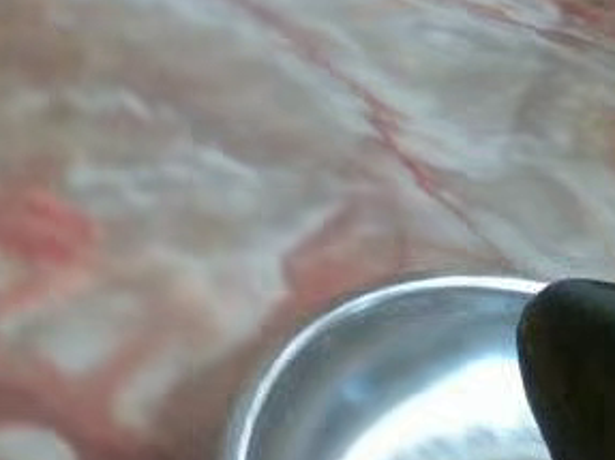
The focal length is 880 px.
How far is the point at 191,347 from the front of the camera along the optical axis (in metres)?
0.257

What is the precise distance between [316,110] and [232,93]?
40mm

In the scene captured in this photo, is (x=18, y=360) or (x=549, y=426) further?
(x=18, y=360)

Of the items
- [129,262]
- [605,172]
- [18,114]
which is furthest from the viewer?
[605,172]

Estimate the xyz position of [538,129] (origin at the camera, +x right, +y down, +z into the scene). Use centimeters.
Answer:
(11.4, -4.9, 45.9)

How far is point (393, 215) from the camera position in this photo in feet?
1.152

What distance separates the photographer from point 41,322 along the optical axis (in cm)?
25.0

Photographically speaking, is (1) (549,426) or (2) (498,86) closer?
(1) (549,426)

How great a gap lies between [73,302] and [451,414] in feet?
0.377

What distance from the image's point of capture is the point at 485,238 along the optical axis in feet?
1.150

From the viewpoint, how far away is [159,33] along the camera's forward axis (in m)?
0.461

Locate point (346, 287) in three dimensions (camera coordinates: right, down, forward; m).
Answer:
(0.013, 0.020, 0.301)

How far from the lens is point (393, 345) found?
0.240 metres

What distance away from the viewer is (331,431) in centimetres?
21.8

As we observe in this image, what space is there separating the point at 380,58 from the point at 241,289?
24.7cm

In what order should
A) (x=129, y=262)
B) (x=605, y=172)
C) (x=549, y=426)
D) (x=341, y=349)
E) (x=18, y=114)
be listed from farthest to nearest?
(x=605, y=172) → (x=18, y=114) → (x=129, y=262) → (x=341, y=349) → (x=549, y=426)

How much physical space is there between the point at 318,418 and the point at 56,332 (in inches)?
3.29

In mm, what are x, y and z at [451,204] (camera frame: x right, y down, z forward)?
(57, -10, 369)

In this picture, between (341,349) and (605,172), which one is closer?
(341,349)

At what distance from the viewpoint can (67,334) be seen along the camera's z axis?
24.9 cm

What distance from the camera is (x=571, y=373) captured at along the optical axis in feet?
0.315

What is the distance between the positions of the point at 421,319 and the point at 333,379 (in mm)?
35

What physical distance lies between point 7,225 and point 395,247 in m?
0.140
